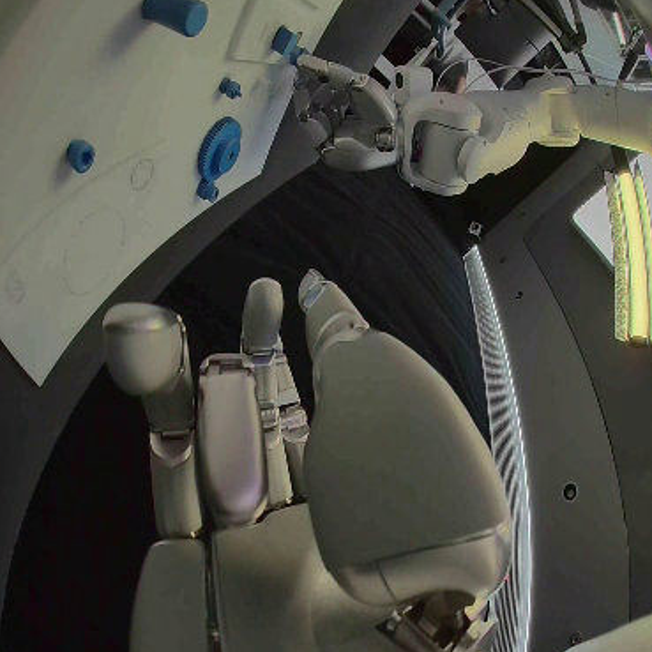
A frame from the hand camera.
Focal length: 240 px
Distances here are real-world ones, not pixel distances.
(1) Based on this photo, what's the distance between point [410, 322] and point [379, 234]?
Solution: about 0.50m
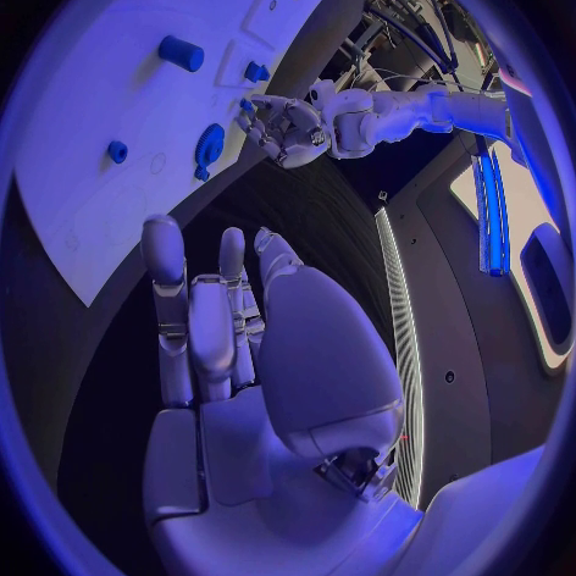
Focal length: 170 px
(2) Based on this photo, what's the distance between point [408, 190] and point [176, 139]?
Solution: about 3.46m
